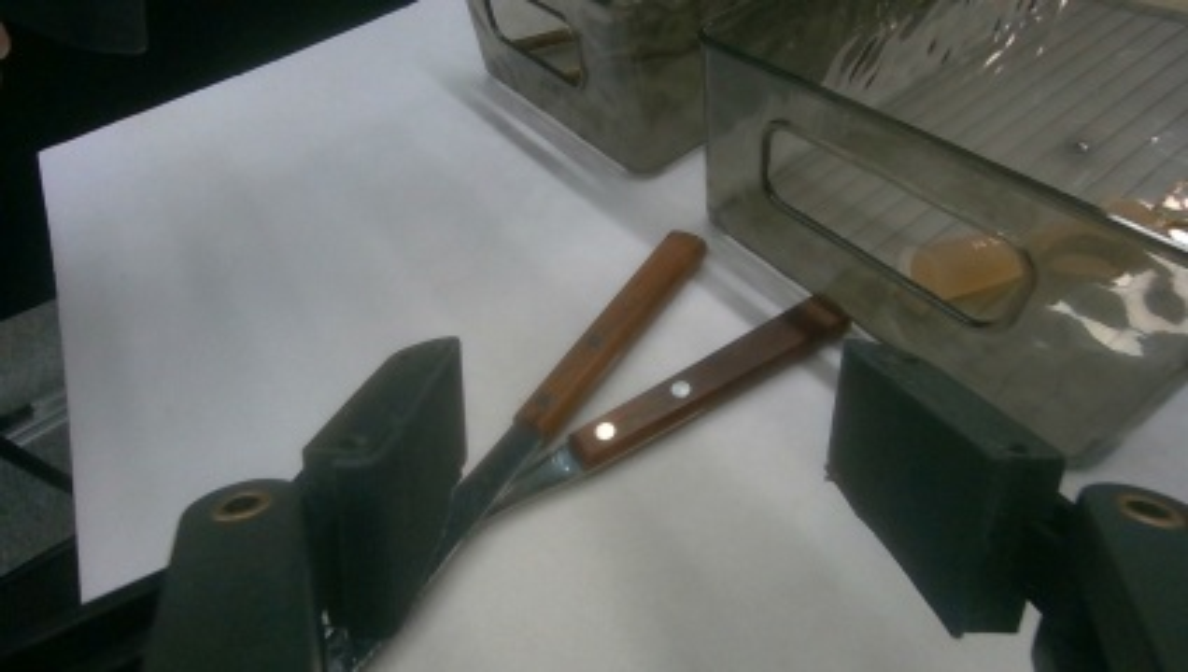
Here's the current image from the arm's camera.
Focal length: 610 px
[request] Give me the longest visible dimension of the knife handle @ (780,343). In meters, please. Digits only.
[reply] 0.10
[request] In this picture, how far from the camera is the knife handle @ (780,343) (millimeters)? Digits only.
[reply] 192
